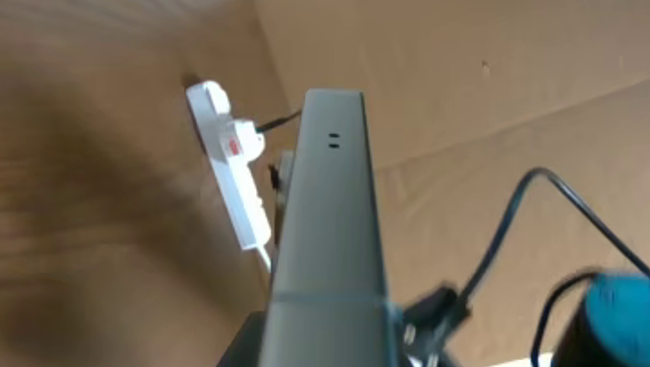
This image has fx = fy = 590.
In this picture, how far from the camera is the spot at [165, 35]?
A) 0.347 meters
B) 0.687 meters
B
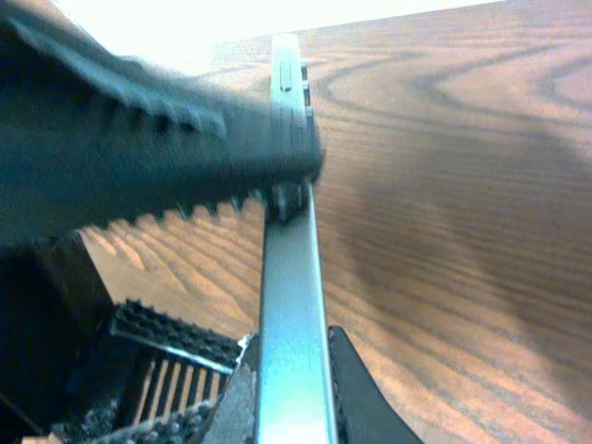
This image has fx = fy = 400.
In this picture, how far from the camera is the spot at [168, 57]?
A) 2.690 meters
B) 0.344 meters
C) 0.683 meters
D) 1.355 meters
C
